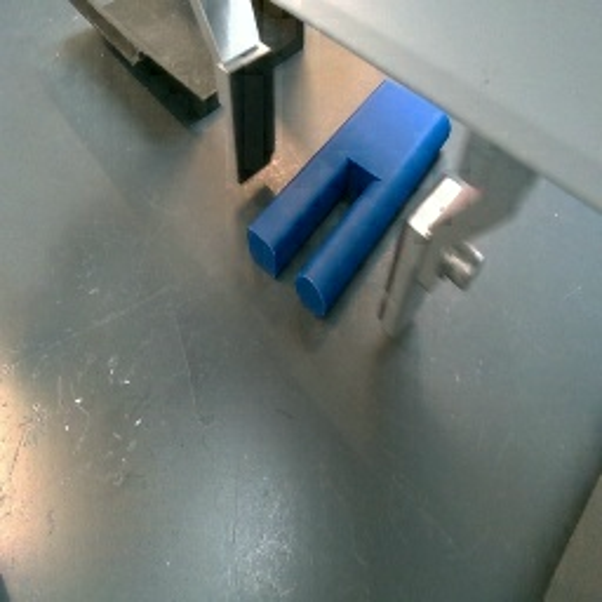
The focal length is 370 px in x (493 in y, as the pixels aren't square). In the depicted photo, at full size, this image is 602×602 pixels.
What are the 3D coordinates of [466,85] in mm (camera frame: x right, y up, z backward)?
(31, 29, -66)

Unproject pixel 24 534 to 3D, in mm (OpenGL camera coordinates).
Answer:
(-83, -53, -112)

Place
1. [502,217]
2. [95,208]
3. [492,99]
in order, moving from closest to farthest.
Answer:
[492,99], [502,217], [95,208]

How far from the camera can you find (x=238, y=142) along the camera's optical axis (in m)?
0.15

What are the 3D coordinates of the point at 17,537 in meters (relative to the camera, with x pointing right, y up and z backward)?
(-0.085, -0.054, -0.112)

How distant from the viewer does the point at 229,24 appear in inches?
5.23

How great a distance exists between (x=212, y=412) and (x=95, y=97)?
0.17 m

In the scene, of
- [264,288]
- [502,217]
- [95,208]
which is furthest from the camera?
[95,208]

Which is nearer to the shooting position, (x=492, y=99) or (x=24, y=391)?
(x=492, y=99)

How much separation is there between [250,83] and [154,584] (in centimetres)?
13.0

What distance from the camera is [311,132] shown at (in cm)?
19.3

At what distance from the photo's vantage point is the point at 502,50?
2.35 inches

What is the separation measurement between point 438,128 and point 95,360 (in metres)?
0.16

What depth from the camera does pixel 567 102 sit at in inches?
2.18

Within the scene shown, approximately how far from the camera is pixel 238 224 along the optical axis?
16.6cm

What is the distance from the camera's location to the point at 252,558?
107 mm

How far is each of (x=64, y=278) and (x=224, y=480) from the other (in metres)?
0.10

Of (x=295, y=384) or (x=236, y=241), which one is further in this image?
(x=236, y=241)

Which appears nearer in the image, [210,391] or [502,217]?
[502,217]

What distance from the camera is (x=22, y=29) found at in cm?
25.2

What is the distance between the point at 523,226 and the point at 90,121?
0.737 ft

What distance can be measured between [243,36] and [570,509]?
0.16 m

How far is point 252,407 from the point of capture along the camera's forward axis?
12.8 cm
